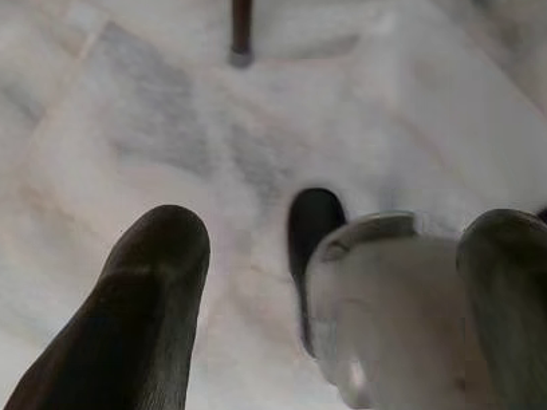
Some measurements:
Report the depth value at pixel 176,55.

Roughly 60 cm.

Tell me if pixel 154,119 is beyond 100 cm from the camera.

no

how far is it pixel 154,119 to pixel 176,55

They're about 7 cm apart.

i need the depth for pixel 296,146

It's about 61 cm away.

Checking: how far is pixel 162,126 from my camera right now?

Its depth is about 61 cm.

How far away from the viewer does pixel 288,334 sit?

Approximately 63 cm.

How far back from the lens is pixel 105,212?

The camera is 62 cm from pixel 105,212.

